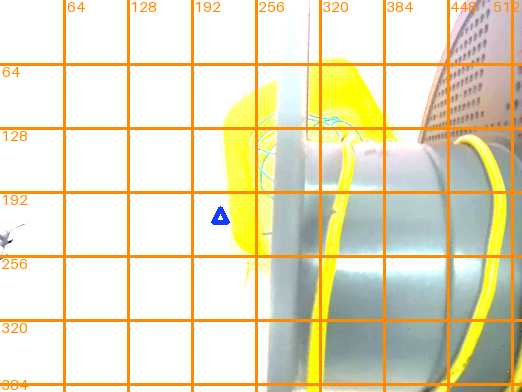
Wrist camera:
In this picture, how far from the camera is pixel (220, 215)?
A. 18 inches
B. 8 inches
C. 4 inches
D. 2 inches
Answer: A
